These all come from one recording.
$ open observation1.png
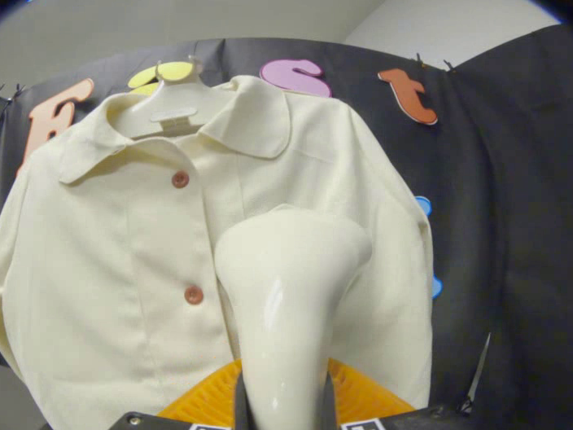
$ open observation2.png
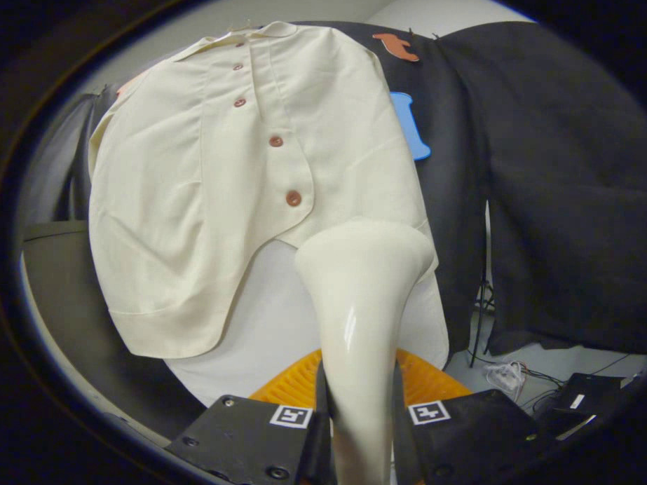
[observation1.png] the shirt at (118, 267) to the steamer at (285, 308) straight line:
12.6 centimeters
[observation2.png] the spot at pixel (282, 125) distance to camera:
21.5 centimeters
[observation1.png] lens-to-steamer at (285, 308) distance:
11.1 centimeters
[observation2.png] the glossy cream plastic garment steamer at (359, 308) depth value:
11.3 centimeters
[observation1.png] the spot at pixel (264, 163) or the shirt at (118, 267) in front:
the shirt at (118, 267)
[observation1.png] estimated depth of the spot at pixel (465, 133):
72.3 centimeters
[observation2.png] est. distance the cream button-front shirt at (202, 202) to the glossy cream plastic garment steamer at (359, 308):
17.8 centimeters
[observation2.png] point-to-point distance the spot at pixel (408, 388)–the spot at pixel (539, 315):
129.6 centimeters
